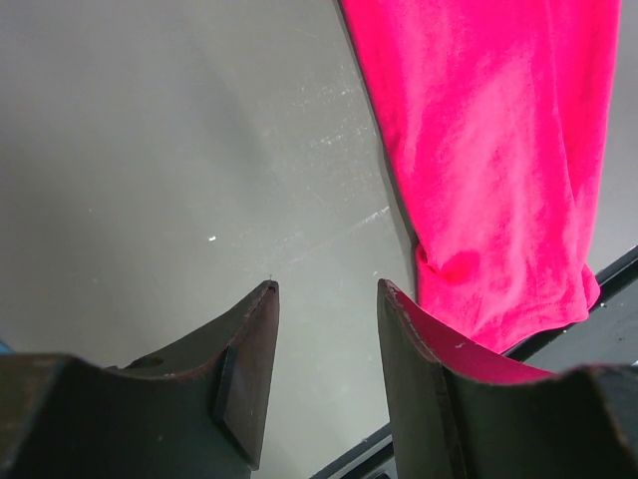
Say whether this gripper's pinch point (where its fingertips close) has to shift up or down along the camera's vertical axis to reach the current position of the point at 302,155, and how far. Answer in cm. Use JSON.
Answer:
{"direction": "up", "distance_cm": 7.1}

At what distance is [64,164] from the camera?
0.643 feet

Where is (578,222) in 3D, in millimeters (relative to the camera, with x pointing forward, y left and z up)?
(313, -207, 15)

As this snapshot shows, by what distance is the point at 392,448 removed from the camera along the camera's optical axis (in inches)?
14.15

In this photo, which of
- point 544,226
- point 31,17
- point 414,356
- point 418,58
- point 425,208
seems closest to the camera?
point 414,356

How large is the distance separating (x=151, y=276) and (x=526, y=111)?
0.28 m

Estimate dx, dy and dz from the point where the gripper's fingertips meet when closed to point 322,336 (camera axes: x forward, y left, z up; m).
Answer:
(0.139, 0.002, -0.052)

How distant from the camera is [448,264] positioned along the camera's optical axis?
0.970ft

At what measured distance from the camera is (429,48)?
0.24 meters

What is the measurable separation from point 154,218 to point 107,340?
8.1 cm

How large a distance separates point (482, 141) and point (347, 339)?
174 mm

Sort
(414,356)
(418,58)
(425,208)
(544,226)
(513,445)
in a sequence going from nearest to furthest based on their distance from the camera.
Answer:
(513,445)
(414,356)
(418,58)
(425,208)
(544,226)

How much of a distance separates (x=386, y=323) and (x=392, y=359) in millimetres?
14

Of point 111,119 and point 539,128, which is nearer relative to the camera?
point 111,119

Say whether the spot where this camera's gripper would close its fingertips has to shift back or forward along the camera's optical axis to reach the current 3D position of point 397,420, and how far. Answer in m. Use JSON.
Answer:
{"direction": "back", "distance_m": 0.041}

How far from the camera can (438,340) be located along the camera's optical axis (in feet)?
0.29

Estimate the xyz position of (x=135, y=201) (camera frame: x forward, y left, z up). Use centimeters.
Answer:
(21.3, 10.4, 2.2)

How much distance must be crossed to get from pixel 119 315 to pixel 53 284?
0.04m

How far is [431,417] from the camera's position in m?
0.07

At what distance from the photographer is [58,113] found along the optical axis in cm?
18.9

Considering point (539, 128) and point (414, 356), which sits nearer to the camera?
point (414, 356)

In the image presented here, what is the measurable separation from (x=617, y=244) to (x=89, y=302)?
46.3 cm

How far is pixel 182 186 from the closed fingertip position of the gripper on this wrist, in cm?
11.9

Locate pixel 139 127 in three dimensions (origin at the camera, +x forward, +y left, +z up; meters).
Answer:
(0.203, 0.097, 0.059)

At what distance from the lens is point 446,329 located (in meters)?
0.09

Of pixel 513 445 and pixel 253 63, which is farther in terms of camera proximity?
pixel 253 63

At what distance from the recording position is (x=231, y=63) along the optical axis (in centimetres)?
21.0
